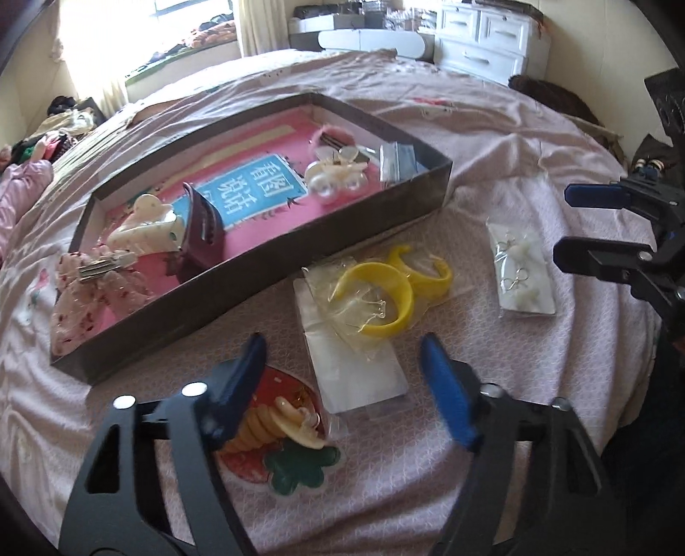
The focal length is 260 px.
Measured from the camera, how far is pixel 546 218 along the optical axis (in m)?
0.160

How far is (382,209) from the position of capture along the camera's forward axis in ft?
0.479

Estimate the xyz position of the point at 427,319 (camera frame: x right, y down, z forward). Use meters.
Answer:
(0.044, 0.024, 0.127)

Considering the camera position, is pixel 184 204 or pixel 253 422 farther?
pixel 184 204

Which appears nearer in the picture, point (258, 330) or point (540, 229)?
point (258, 330)

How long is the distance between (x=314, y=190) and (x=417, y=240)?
3.01 inches

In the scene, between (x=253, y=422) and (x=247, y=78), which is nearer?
(x=253, y=422)

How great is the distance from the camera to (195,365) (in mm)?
117

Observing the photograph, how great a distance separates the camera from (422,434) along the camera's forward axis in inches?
3.64

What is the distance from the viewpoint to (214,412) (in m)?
0.064

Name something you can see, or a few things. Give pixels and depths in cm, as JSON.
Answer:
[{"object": "dark shallow box", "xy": [326, 233], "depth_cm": 13.6}, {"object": "cream spiral hair clip", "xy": [274, 424], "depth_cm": 9.0}]

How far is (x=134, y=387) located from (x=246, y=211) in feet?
0.480

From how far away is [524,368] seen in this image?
0.101 meters

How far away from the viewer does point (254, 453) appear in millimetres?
91

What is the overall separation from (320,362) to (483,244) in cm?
12.7

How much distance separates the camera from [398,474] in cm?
8.0

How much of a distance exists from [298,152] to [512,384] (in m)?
0.253

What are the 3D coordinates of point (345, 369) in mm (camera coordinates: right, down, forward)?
(2, 40, 103)
